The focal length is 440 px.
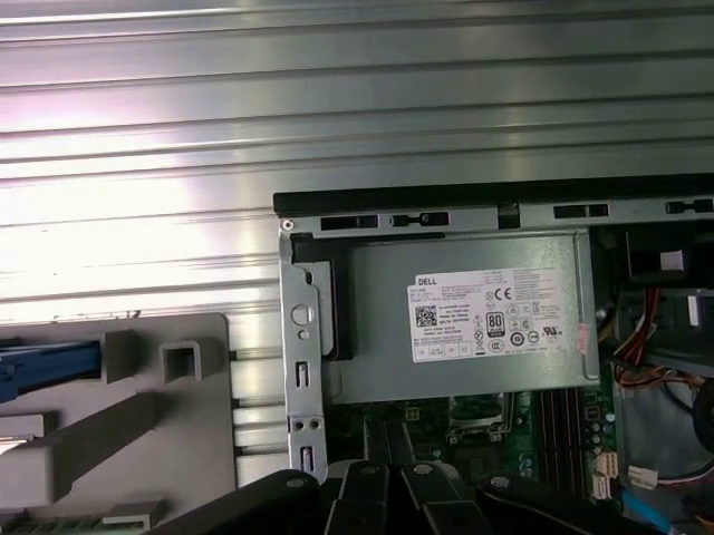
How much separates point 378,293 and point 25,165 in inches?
13.73

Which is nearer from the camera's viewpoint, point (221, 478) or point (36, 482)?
point (36, 482)

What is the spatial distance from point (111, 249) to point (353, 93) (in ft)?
0.81

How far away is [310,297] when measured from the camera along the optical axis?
200 mm

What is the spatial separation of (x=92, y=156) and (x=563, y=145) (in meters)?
0.41

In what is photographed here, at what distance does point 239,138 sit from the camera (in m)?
0.38

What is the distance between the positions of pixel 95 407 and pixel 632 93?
533mm

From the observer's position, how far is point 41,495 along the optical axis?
21.8cm

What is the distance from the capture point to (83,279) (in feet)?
1.21

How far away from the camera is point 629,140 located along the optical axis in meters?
0.39

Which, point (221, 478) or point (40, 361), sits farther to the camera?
point (221, 478)

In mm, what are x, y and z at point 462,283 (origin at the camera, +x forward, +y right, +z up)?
(217, 52, -5)

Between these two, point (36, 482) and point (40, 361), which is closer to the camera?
point (36, 482)

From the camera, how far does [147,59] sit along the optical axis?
38.0cm

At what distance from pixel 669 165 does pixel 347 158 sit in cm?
28.7

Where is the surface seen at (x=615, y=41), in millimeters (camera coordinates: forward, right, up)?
(392, 232, 208)

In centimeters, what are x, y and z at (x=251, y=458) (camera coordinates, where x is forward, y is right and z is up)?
(36.5, -8.8, -15.4)

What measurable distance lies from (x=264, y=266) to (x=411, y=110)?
0.607 feet

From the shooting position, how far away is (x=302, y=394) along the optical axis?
7.77 inches

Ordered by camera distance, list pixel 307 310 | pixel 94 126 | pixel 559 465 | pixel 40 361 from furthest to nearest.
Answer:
pixel 94 126 > pixel 559 465 > pixel 40 361 > pixel 307 310

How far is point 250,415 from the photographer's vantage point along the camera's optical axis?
367 mm

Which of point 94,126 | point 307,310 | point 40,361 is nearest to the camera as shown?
point 307,310

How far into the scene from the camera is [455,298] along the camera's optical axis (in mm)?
216
